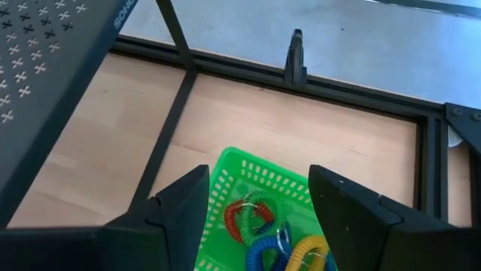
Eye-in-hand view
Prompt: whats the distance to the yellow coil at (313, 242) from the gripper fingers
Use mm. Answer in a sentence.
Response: The yellow coil at (313, 242) sits 141 mm from the gripper's fingertips.

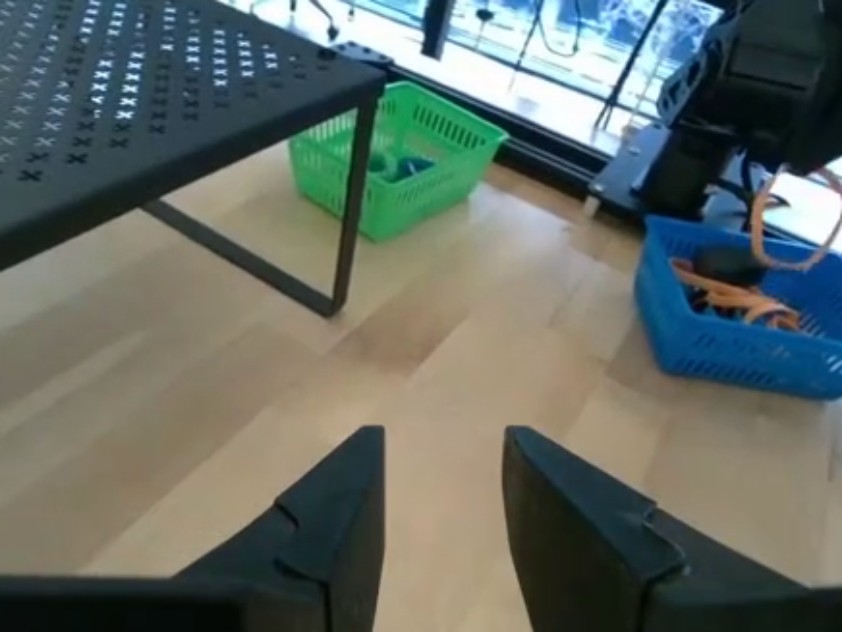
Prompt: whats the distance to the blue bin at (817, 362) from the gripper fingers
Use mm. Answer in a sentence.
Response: The blue bin at (817, 362) sits 378 mm from the gripper's fingertips.

